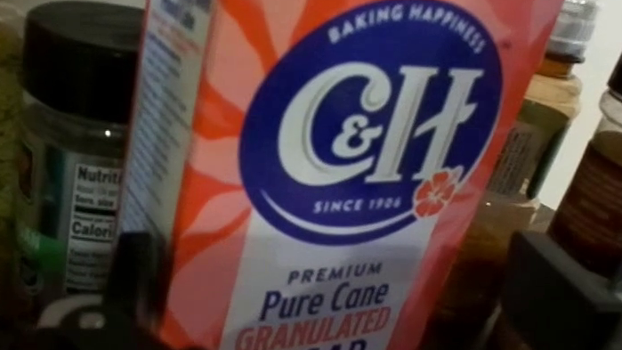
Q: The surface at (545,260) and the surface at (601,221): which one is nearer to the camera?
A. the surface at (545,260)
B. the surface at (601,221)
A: A
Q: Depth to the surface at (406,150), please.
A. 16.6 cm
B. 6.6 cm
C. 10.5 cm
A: A
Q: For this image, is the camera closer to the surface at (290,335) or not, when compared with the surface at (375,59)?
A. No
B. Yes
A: A
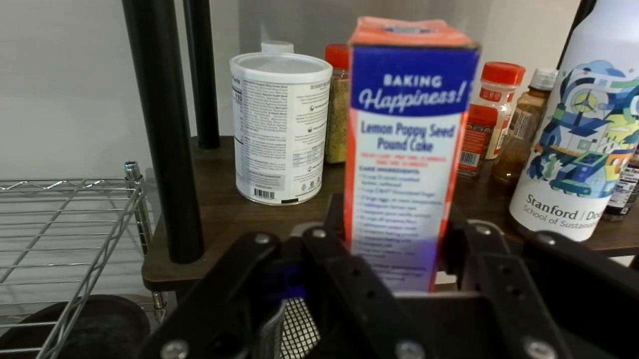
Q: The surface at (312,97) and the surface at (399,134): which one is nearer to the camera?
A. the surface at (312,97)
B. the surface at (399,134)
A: B
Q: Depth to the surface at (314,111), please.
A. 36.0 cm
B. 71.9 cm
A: A
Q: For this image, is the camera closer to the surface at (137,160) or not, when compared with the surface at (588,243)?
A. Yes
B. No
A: B
